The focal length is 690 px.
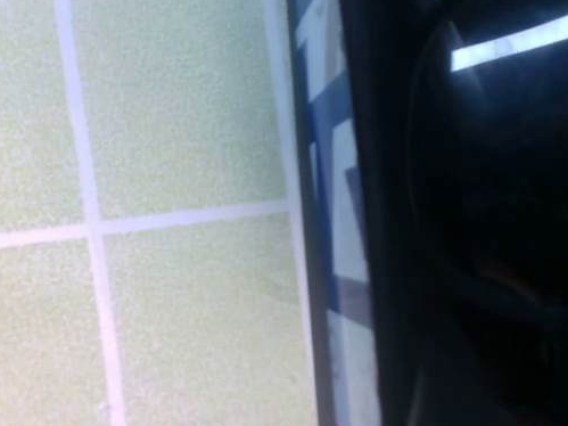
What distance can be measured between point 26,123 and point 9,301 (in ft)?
0.11

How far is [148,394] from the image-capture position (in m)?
0.13

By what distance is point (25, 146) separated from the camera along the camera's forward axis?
0.13 meters

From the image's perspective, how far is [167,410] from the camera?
129 mm

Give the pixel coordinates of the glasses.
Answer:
(519, 142)

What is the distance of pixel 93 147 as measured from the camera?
0.13 m

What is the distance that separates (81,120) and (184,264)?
0.109ft

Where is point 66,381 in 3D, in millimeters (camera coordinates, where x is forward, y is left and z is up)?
(127, 40, -31)

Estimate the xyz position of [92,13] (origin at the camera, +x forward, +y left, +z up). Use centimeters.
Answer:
(13.2, 3.6, 3.7)

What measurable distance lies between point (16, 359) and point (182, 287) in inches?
1.29

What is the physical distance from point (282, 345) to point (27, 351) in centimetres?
4.7

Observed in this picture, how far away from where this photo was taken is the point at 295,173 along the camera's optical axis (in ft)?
0.44

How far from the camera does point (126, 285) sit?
129 mm

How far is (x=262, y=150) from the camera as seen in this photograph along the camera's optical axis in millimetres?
134

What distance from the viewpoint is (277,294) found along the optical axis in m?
0.13
